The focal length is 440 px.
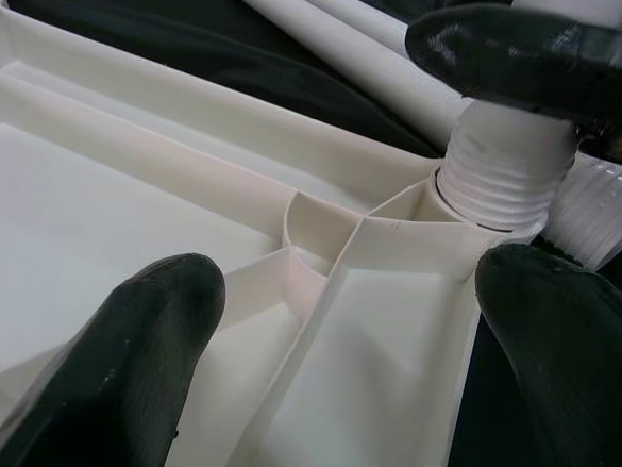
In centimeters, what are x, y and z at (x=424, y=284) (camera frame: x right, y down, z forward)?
(4.8, 2.2, 18.5)

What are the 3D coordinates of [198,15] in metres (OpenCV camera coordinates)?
(-0.092, -0.177, 0.349)

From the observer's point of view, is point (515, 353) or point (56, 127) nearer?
point (515, 353)

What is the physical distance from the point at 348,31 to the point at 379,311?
22.6 centimetres

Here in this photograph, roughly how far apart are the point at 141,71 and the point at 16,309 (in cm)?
14.5

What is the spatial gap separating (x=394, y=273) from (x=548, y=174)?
0.072 metres

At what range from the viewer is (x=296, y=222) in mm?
197

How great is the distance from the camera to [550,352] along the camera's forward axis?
0.240 feet

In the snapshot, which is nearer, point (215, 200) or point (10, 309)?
point (10, 309)

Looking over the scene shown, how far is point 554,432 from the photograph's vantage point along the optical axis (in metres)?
0.070

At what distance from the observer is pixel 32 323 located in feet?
0.520

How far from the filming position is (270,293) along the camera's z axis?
17.4 cm

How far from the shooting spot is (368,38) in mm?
308

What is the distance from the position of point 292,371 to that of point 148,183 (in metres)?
0.129

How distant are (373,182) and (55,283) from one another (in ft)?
0.497

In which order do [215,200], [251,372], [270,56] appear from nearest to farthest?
[251,372]
[215,200]
[270,56]

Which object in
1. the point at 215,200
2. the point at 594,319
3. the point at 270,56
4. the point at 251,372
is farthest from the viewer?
the point at 270,56

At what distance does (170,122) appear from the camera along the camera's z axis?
0.808 feet

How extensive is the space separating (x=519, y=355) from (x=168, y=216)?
16.8 centimetres

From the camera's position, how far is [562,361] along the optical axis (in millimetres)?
70

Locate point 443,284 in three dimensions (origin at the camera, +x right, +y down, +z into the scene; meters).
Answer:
(0.057, 0.022, 0.186)

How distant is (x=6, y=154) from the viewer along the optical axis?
225 mm

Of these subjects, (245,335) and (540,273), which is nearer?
(540,273)
